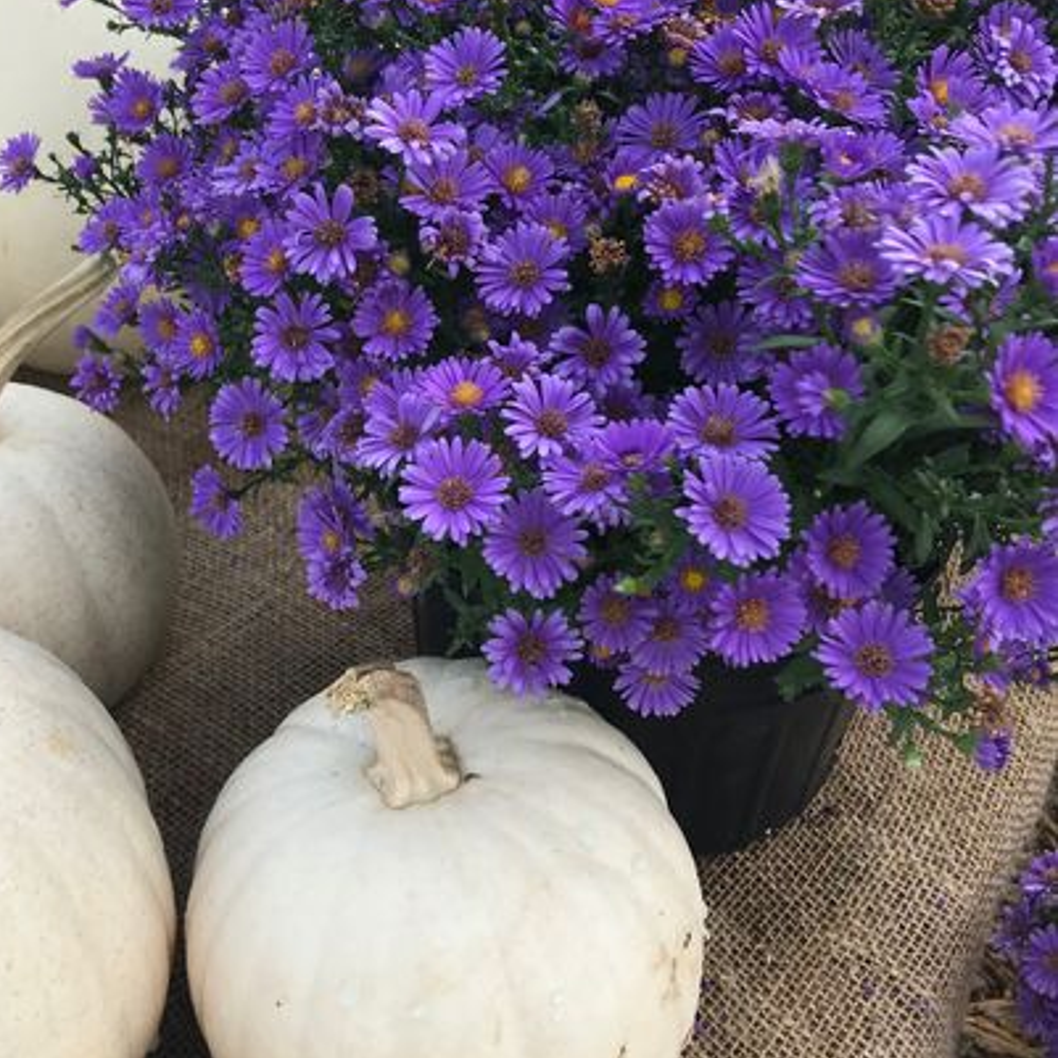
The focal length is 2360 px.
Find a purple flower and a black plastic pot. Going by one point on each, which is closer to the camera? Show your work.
Purple flower: pixel (877, 655), depth: about 77.5 cm
Black plastic pot: pixel (711, 740), depth: about 95.4 cm
Comparison: 77.5 < 95.4
Closer: purple flower
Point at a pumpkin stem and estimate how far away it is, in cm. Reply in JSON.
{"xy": [17, 352], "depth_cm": 102.5}
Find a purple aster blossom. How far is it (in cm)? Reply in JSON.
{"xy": [945, 251], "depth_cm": 73.4}
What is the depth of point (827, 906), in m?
1.029
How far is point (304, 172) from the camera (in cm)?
84.3
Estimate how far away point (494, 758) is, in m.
0.895
